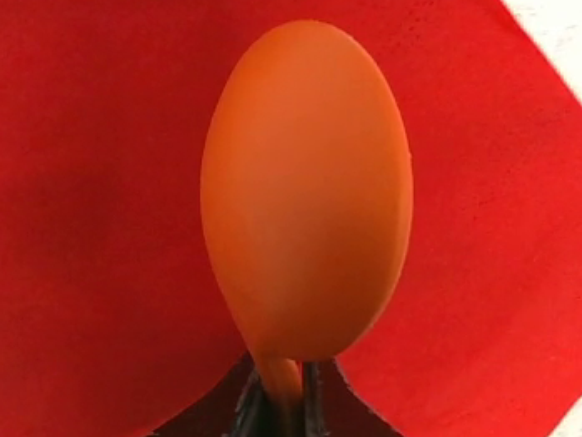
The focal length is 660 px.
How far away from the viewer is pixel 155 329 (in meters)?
0.138

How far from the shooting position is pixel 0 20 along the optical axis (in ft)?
0.350

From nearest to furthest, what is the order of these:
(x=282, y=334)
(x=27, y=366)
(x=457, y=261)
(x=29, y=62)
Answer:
(x=282, y=334), (x=29, y=62), (x=27, y=366), (x=457, y=261)

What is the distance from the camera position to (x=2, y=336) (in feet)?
0.415

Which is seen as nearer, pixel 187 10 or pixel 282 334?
pixel 282 334

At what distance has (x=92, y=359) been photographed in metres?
0.135

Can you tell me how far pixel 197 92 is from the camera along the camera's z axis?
12.2cm

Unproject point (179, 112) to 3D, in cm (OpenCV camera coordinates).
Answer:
(-2.0, -1.9, 12.2)

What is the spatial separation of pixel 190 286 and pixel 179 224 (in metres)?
0.014

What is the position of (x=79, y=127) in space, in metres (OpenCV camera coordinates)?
(-0.037, -0.016, 0.117)

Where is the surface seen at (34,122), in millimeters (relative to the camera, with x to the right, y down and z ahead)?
(-43, -16, 114)

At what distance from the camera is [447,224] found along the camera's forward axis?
156mm

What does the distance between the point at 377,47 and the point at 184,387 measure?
84 mm

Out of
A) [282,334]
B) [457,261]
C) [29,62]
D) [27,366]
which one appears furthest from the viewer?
[457,261]

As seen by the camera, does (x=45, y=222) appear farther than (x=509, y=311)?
No

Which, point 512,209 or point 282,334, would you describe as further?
point 512,209

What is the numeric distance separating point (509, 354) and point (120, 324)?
0.110m

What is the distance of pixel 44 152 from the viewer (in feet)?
0.382

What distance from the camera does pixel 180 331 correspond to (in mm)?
140

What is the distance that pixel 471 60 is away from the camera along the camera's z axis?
0.140m

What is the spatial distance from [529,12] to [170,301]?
98 mm

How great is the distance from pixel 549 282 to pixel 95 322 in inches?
4.71
